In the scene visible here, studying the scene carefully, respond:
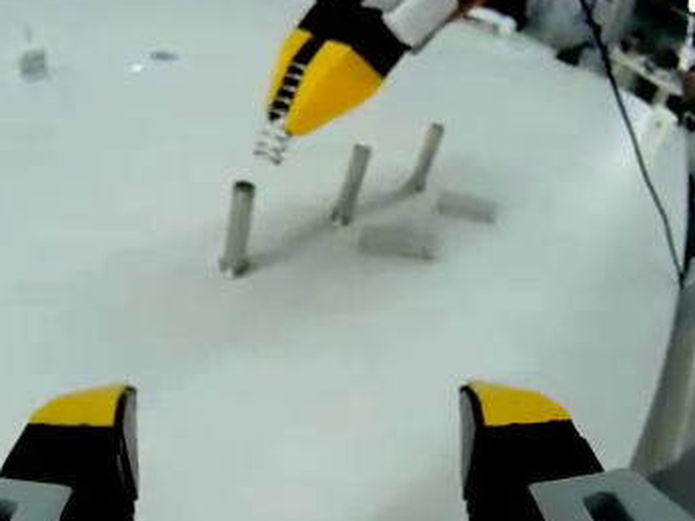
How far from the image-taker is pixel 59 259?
0.202m

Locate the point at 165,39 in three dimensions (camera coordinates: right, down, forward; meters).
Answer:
(-0.247, -0.300, 0.486)

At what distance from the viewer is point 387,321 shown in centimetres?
24.0

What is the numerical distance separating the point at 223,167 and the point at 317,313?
5.68 inches

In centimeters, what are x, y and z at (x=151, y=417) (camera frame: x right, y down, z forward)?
(-8.2, 7.2, 16.3)

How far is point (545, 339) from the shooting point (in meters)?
0.260

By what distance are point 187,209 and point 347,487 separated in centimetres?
19.5

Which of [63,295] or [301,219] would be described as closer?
[63,295]

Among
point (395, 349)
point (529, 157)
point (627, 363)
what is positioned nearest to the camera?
point (395, 349)

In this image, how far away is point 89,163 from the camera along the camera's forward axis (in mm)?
266

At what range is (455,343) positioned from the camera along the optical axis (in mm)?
241

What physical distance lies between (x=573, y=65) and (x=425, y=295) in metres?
1.483

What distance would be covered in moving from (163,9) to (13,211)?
591 mm

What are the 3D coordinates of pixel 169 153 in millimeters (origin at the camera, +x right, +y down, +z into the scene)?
(-138, -81, 301)

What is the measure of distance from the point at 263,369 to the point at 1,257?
0.544 ft

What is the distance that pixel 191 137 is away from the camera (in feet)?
1.066

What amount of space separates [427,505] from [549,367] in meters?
0.124

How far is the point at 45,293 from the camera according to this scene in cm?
18.5

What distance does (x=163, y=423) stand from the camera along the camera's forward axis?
0.163m

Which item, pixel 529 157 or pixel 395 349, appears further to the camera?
pixel 529 157

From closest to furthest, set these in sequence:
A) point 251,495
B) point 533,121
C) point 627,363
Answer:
point 251,495, point 627,363, point 533,121

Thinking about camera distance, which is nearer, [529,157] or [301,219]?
[301,219]

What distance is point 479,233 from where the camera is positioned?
1.076 ft
